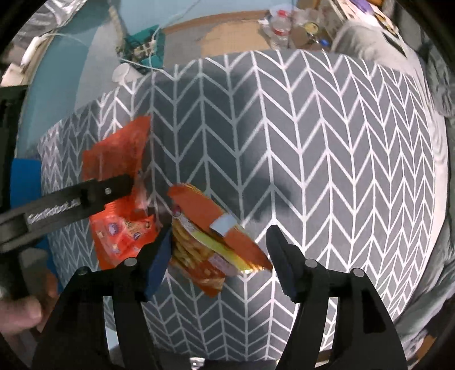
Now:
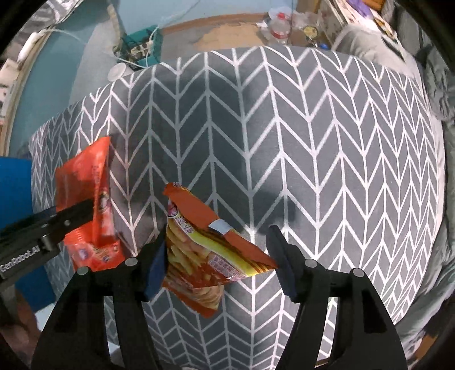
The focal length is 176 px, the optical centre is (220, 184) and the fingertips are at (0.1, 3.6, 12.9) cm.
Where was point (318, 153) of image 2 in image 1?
[304, 151]
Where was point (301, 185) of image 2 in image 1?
[287, 181]
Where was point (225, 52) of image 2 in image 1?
[218, 59]
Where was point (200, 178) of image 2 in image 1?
[195, 175]
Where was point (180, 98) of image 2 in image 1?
[177, 103]
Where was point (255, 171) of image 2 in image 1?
[244, 169]
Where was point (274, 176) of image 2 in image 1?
[262, 173]
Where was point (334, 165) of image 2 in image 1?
[320, 162]
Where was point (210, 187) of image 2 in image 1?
[205, 183]
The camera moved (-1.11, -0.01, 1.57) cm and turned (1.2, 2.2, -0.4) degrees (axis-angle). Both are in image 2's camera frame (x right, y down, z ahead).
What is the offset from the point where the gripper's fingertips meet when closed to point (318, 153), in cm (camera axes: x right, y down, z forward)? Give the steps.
In image 1: (304, 151)
Lens distortion: too large to triangulate
Estimated depth ≈ 11.9 cm
Right of the camera ≈ 7.6 cm
Down from the camera ≈ -2.4 cm
Offset = (right, down, depth) - fingertips = (7.6, -2.4, 11.9) - (0.1, 3.6, 12.9) = (7.5, -6.0, -1.0) cm
Would the fingertips close on that exact spot? no
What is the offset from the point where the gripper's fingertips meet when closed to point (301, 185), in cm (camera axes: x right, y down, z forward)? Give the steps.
In image 1: (287, 181)
Lens distortion: small
With the camera's turn undone = (287, 181) rotated by (-1.2, -2.2, 0.4) degrees = (279, 185)
Disparity in x = 279 - 301 = -22 px
Pixels from centre = 279 - 220 = 59 px
Depth = (focal length × move right - pixels from centre × move ahead) / disparity = (176 × (-1.11) - 59 × 1.57) / (-22) = (-195.36 - 92.63) / (-22) = -287.99 / (-22) = 13.1 cm
Right of the camera ≈ 6.5 cm
Down from the camera ≈ 0.1 cm
Offset = (right, down, depth) - fingertips = (6.5, 0.1, 13.1) - (0.1, 3.6, 12.9) = (6.4, -3.5, 0.2) cm
Would the fingertips close on that exact spot? no
